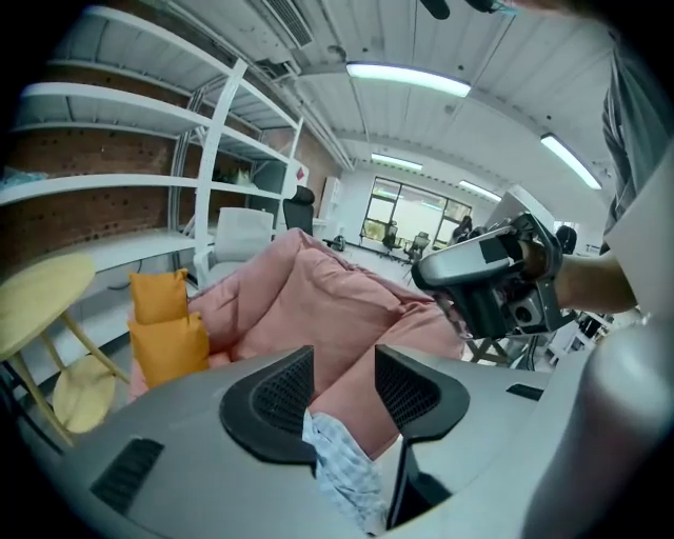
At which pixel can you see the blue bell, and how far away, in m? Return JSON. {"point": null, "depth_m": null}
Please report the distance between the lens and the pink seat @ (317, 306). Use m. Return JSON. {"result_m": 0.40}
